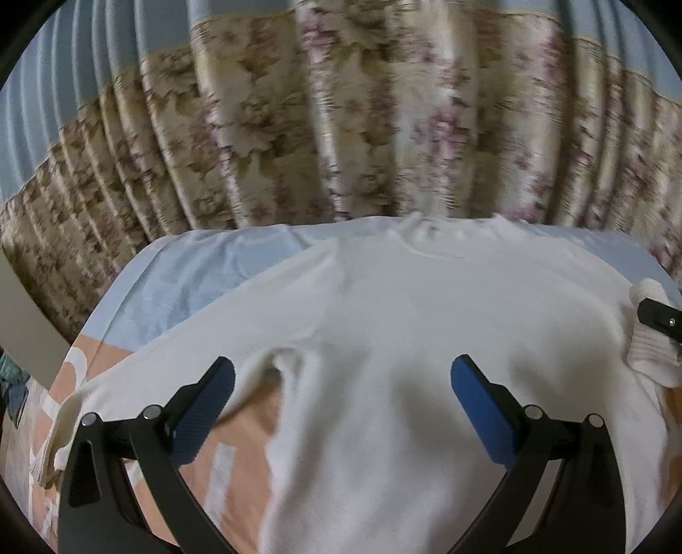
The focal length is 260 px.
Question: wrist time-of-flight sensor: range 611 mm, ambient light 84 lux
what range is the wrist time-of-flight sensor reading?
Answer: 611 mm

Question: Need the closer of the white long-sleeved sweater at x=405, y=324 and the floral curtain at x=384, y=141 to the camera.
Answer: the white long-sleeved sweater

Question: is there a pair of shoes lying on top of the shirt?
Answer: no, there aren't any shoes on the shirt.

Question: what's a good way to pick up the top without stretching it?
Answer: grip it gently by both shoulders

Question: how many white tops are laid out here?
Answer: there's just one white top.

